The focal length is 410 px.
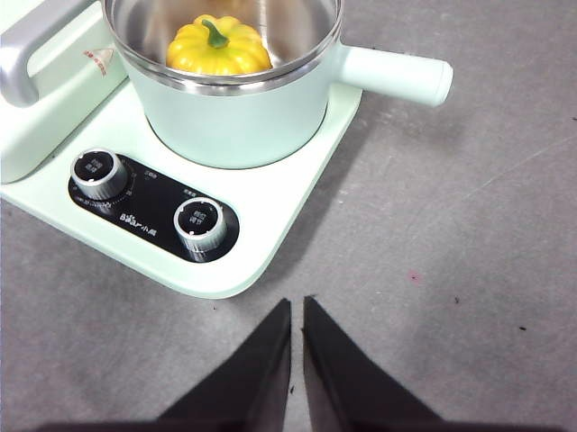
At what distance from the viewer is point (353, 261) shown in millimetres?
343

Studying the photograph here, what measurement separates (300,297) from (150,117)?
0.181m

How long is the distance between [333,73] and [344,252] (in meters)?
0.145

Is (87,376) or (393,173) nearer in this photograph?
(87,376)

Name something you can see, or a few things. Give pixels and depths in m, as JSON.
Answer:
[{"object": "small steamer", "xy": [235, 118], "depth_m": 0.264}, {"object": "yellow pumpkin", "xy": [217, 49], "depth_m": 0.303}]

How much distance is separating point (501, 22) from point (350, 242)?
1.186ft

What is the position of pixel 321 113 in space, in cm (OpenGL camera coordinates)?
(2.1, 8.1, -32.5)

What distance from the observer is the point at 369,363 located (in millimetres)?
84

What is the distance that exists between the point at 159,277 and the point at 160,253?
0.017m

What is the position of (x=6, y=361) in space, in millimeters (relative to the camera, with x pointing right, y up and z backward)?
(-209, -107, -294)

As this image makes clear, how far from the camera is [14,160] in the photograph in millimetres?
287

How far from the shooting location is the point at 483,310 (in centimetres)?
32.7

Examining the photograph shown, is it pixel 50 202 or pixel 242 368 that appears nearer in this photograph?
pixel 242 368

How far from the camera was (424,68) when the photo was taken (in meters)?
0.282

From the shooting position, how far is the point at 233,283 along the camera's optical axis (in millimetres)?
273

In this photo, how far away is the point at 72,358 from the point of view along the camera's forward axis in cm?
29.7

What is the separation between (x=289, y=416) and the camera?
285mm
